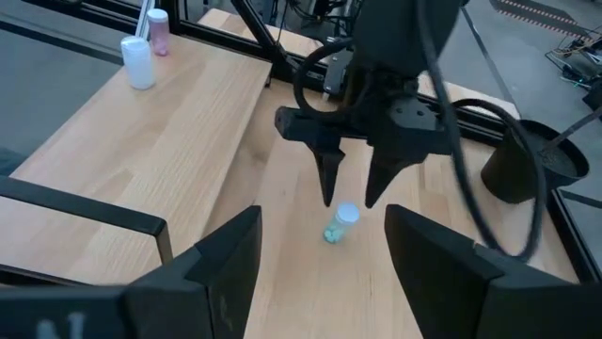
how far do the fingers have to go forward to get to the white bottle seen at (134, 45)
Estimated 0.311 metres.

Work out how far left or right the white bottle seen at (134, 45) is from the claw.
0.222 metres to the left, more or less.

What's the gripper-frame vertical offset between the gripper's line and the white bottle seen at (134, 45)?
It's 0.067 metres up.

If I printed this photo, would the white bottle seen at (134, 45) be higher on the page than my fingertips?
Yes.

